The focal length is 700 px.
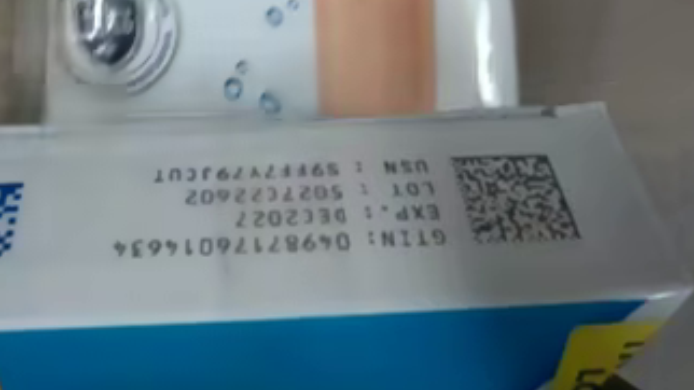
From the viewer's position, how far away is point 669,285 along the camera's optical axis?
6.9 centimetres

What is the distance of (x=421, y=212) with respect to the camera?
70mm

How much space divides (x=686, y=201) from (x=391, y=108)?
0.10 metres

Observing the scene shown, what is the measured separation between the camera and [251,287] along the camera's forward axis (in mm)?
63

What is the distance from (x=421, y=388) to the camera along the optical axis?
7.5 centimetres

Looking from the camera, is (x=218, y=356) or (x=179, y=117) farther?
(x=179, y=117)

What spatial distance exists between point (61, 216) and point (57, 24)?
53 millimetres

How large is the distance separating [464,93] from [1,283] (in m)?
0.08

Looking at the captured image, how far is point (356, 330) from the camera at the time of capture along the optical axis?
6.6 centimetres

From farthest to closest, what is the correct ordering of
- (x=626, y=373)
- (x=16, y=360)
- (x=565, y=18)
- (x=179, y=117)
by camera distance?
(x=626, y=373), (x=565, y=18), (x=179, y=117), (x=16, y=360)

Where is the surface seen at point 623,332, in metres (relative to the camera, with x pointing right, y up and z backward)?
(0.026, -0.013, -0.072)

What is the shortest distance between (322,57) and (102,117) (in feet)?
0.12

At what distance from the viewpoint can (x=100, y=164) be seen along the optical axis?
0.07 m

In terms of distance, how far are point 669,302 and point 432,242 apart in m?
0.02

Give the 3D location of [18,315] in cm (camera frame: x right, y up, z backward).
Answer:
(-2.9, -1.1, -5.9)

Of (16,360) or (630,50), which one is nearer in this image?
(16,360)

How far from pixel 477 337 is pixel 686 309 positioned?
140mm

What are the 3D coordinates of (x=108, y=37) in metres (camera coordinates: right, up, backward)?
(-0.038, 0.025, -0.105)

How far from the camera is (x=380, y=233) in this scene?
68 millimetres

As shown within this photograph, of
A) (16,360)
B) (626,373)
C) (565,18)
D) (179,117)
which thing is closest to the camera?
(16,360)

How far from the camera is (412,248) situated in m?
0.07

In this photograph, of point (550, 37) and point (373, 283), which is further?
point (550, 37)

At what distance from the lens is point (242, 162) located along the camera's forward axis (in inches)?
2.76
